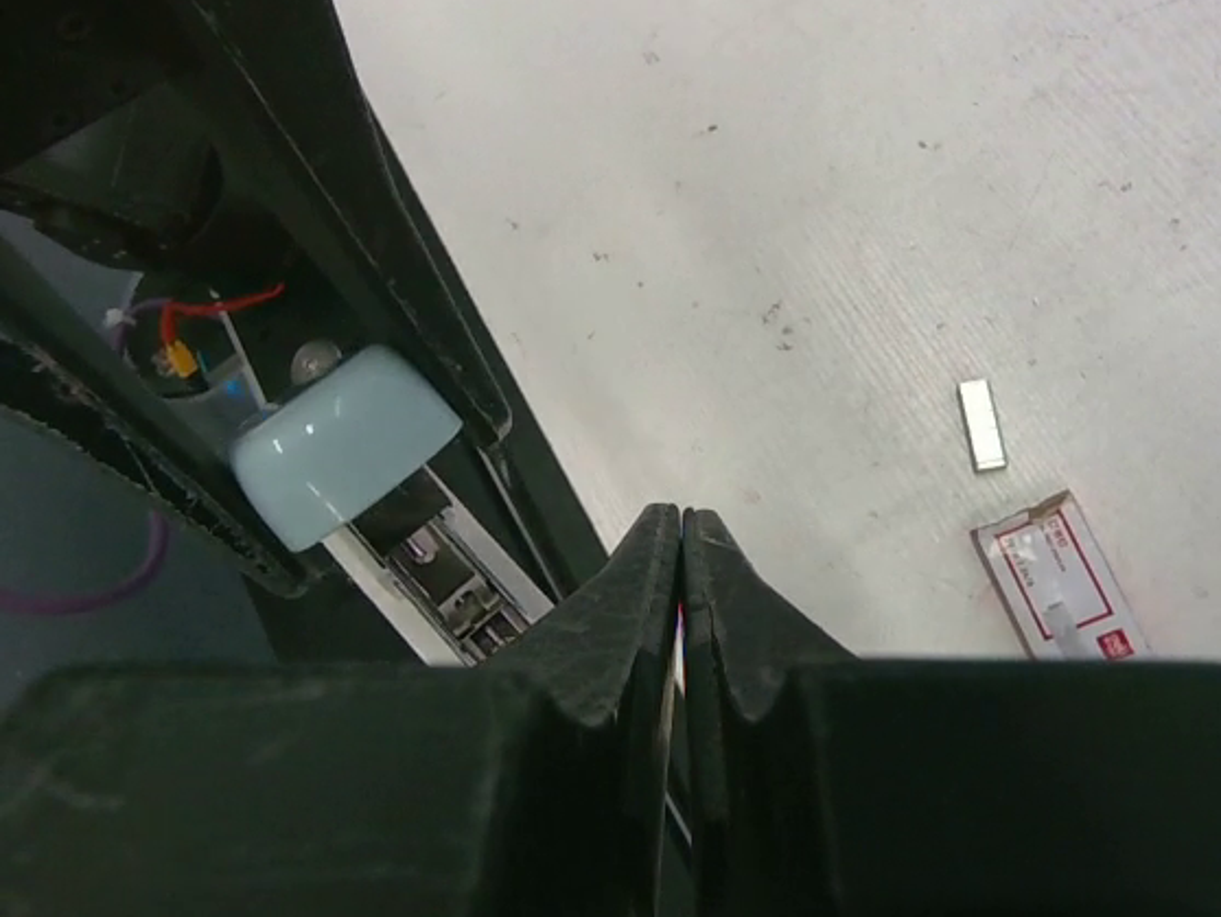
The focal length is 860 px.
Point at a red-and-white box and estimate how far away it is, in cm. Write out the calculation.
Pixel: (1047, 567)
Endpoints: (1011, 616), (1108, 569)
Apparent size = sqrt((1108 - 1011)^2 + (616 - 569)^2) = 108 px
Real size: about 3.9 cm
Distance from the camera = focal length * real size / apparent size = 860 * 3.9 / 108 = 31.1 cm
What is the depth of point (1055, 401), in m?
0.34
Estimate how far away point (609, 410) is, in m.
0.39
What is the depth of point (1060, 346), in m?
0.35
